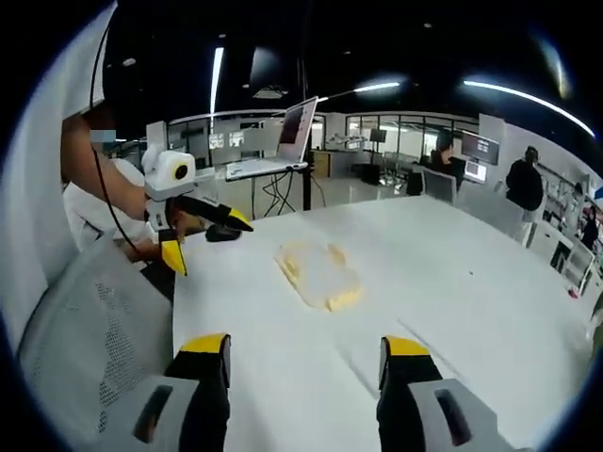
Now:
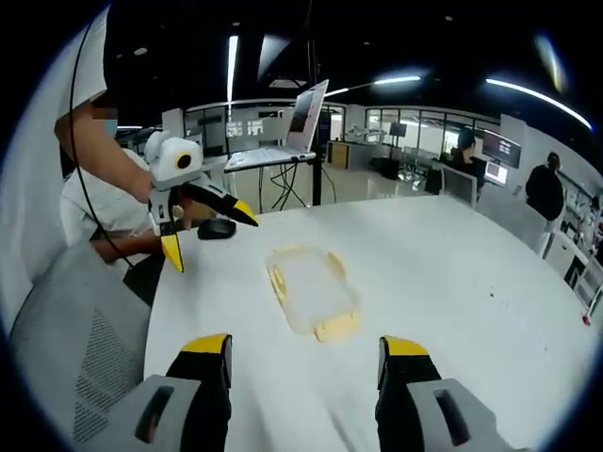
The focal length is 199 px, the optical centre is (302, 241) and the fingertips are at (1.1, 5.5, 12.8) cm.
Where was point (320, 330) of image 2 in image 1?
[332, 302]
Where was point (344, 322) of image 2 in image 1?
[350, 297]
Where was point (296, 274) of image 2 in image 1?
[305, 261]
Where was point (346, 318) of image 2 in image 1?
[351, 294]
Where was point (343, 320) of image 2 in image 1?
[349, 295]
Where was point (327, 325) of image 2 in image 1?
[337, 297]
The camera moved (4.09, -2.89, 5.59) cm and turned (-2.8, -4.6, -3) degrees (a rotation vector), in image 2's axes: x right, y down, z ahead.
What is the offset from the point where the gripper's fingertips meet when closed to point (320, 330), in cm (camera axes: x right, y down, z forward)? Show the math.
Same point in image 1: (332, 302)
Lens distortion: too large to triangulate
Estimated depth ≈ 22.9 cm
Right of the camera ≈ 2.3 cm
Down from the camera ≈ 11.1 cm
Offset = (right, down, depth) - fingertips = (2.3, 11.1, 22.9) - (1.1, 5.5, 12.8) = (1.2, 5.6, 10.1) cm
Would the fingertips close on that exact spot? no
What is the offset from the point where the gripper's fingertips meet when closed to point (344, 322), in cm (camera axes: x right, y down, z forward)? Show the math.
Same point in image 1: (350, 297)
Lens distortion: too large to triangulate
Estimated depth ≈ 23.7 cm
Right of the camera ≈ 5.4 cm
Down from the camera ≈ 10.4 cm
Offset = (right, down, depth) - fingertips = (5.4, 10.4, 23.7) - (1.1, 5.5, 12.8) = (4.3, 4.9, 10.9) cm
Would the fingertips close on that exact spot? no
